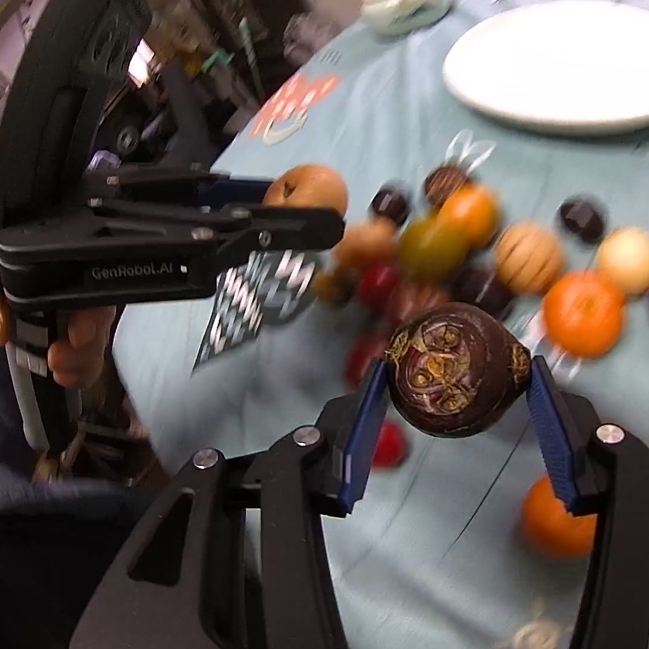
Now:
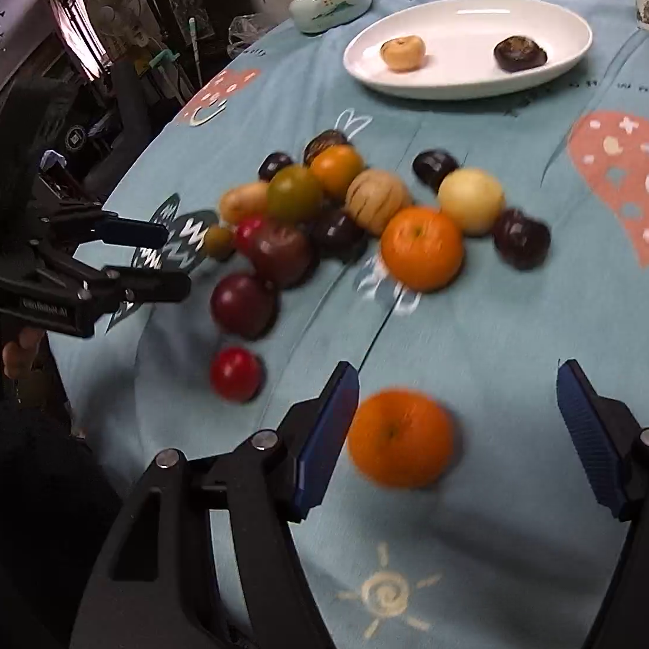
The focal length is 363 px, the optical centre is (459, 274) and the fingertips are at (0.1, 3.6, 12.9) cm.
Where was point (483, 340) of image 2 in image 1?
[642, 405]
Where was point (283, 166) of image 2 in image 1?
[402, 201]
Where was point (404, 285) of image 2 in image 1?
[564, 349]
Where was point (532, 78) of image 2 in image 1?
out of view
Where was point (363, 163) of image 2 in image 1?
[498, 207]
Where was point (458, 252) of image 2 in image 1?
[618, 318]
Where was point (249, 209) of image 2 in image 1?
[372, 255]
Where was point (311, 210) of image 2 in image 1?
[454, 265]
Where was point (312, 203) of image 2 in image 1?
[456, 258]
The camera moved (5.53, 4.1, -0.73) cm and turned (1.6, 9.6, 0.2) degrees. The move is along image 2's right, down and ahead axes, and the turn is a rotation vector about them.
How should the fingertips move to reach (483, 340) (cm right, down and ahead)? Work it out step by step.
Same point in image 1: (642, 405)
Lens distortion: too large to triangulate
Estimated depth ≈ 18.3 cm
Right of the camera = (x - centre x) × depth / focal length = (483 - 459) × 18.3 / 363 = 1.2 cm
Down from the camera = (y - centre y) × depth / focal length = (340 - 274) × 18.3 / 363 = 3.3 cm
From the fingertips = (right, down, depth) - fingertips = (1.2, 3.3, 18.3) - (0.1, 3.6, 12.9) = (1.1, -0.3, 5.4) cm
Between the fingers? no
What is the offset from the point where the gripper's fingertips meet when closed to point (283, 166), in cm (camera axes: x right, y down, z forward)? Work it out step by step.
Same point in image 1: (402, 201)
Lens distortion: too large to triangulate
Estimated depth ≈ 25.4 cm
Right of the camera ≈ -14.0 cm
Down from the camera ≈ -8.6 cm
From the fingertips = (right, down, depth) - fingertips = (-14.0, -8.6, 25.4) - (0.1, 3.6, 12.9) = (-14.1, -12.2, 12.5) cm
Between the fingers? no
